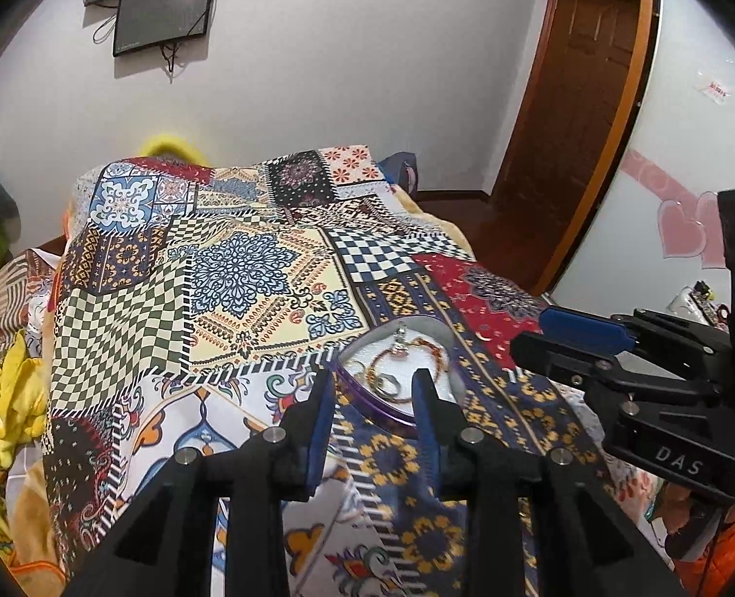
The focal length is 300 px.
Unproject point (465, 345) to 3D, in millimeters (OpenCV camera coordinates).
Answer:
(94, 45, 274)

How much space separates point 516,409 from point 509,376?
0.035 m

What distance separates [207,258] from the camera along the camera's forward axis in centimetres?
31.4

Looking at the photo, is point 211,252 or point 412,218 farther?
point 412,218

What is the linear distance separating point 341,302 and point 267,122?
1.219m

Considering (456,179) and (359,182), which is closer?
(359,182)

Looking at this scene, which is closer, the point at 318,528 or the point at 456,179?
the point at 318,528

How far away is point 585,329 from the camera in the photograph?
13.3 centimetres

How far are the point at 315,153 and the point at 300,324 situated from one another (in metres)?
0.588

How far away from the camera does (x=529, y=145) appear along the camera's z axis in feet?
5.217

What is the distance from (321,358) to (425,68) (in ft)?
5.347

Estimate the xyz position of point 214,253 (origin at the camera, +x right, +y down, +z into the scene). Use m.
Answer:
(-0.180, -0.053, 0.319)

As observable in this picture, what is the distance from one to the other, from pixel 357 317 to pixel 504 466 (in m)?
0.236

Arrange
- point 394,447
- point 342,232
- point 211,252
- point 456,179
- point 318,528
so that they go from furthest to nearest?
point 456,179 > point 342,232 > point 211,252 > point 394,447 > point 318,528

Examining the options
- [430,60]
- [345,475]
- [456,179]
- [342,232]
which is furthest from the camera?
[456,179]

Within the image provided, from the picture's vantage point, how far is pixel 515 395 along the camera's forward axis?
23.0 centimetres

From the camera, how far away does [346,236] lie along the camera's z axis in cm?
38.5

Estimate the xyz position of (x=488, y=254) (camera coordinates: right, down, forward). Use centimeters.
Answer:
(69.7, -25.4, 162.8)

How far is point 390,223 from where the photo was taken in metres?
0.582

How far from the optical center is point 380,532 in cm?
15.2

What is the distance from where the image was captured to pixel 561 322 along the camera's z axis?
0.476ft

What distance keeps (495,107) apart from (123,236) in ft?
6.885

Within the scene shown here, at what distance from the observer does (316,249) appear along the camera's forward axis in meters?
0.350
